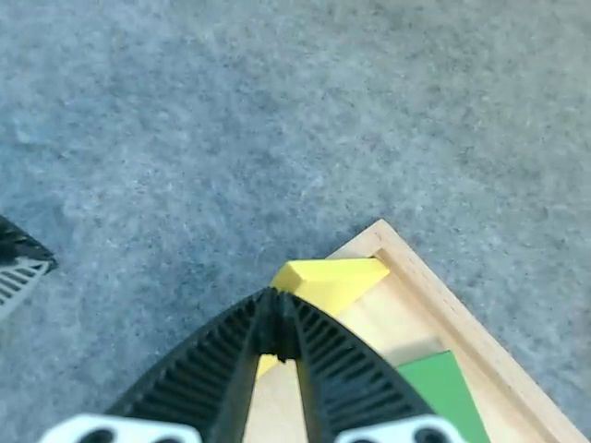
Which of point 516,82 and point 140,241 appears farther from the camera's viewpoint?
point 516,82

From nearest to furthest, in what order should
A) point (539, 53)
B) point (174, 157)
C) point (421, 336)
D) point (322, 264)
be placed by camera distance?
point (322, 264)
point (421, 336)
point (174, 157)
point (539, 53)

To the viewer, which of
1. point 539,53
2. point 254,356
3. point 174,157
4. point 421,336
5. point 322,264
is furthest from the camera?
point 539,53

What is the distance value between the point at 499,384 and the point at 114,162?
0.592 ft

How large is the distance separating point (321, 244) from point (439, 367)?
0.217ft

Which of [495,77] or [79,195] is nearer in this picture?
[79,195]

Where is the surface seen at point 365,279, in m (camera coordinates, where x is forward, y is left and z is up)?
(0.160, -0.023, -0.022)

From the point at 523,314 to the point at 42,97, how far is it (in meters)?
0.233

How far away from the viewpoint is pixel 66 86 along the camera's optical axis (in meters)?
0.193

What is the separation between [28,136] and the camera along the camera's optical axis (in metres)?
0.179

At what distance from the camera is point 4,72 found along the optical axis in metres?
0.190

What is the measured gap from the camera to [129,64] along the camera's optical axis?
0.206 meters

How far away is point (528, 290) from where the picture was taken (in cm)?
18.6

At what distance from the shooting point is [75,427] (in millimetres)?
69

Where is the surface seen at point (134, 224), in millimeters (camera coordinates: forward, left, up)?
(170, 70, -1)

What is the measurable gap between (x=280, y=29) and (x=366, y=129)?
3.11 inches

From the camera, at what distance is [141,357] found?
14.9 cm

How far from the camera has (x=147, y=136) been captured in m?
0.190

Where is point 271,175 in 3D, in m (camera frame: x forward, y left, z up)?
(0.191, 0.016, 0.021)

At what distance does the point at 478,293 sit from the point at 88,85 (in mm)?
201

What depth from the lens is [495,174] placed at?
213mm

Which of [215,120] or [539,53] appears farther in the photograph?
[539,53]

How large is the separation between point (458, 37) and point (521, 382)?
0.659 feet
